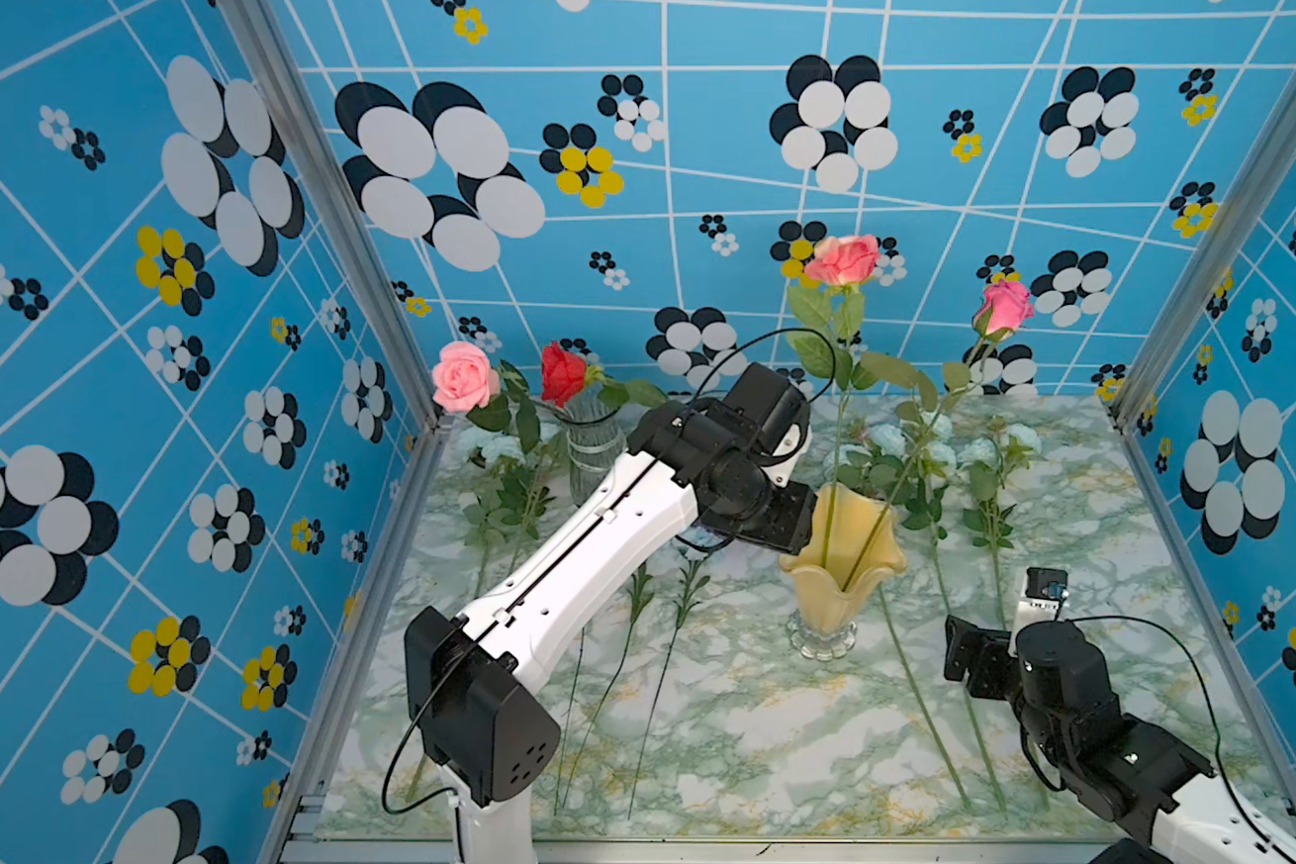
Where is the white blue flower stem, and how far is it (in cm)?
(883, 595), 100.1 cm
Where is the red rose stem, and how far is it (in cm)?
(567, 376), 85.2 cm
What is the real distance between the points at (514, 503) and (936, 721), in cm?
65.0
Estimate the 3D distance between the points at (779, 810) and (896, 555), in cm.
32.4
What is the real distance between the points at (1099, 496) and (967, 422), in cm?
23.2
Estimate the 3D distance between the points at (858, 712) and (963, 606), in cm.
21.6
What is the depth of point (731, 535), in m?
0.719
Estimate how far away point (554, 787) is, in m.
0.844
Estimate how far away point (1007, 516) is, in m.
1.074
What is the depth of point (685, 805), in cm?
83.4
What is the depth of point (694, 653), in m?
0.955
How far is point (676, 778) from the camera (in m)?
0.853
